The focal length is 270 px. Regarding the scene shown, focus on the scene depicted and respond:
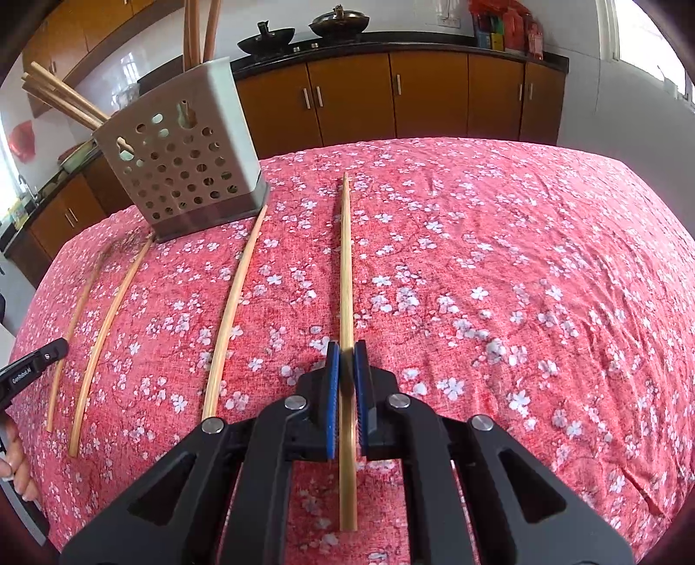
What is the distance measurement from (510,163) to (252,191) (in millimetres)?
287

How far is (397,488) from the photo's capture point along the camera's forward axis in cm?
8.8

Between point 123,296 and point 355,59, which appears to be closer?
point 123,296

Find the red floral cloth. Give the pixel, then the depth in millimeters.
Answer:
[521,283], 145 millimeters

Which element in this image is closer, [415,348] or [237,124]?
[415,348]

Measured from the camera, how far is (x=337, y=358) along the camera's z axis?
4.14 inches

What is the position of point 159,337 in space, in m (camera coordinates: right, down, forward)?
(-0.134, 0.039, 0.155)

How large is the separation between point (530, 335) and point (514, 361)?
21mm

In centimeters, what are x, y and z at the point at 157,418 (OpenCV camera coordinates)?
(-11.4, 8.2, 11.6)

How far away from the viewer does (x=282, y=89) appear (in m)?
0.988

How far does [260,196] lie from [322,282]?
12.3 centimetres

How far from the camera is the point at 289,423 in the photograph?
0.066 meters

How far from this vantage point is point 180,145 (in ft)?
0.543

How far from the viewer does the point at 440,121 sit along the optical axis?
1.178m

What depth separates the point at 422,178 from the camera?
0.779 ft

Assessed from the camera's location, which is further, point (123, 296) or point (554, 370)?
point (123, 296)

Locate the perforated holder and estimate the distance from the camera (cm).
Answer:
[183,165], 18.0 cm

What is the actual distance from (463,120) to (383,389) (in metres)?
1.557

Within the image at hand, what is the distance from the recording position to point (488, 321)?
132 millimetres
